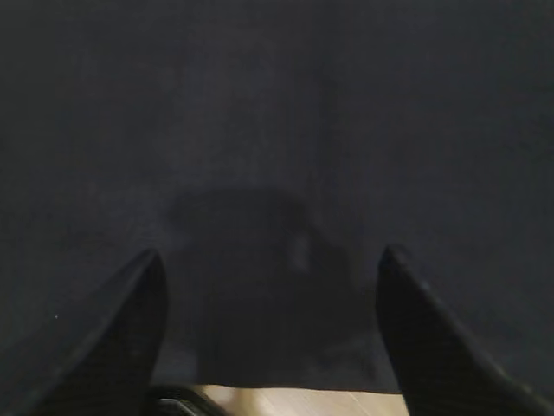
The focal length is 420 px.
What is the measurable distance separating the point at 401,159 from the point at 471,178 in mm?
46

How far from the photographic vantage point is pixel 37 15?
0.318 meters

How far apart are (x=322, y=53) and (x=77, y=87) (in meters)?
0.175

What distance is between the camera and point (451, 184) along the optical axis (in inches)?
10.94

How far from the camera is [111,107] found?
11.44 inches

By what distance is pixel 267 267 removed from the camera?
25.5 centimetres

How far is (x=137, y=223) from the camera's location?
26.2cm

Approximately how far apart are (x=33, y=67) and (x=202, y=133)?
0.132 metres

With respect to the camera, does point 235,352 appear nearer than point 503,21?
Yes

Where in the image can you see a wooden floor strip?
(294, 401)

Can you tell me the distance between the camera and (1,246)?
25.6 cm

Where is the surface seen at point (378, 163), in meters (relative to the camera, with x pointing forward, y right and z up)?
(0.282, 0.066, 0.019)

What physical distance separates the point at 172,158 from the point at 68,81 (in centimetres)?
9.6

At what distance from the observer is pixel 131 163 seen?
27.6 cm

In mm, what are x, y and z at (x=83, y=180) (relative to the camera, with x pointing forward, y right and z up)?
(271, -124, 7)

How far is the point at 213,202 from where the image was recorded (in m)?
0.268
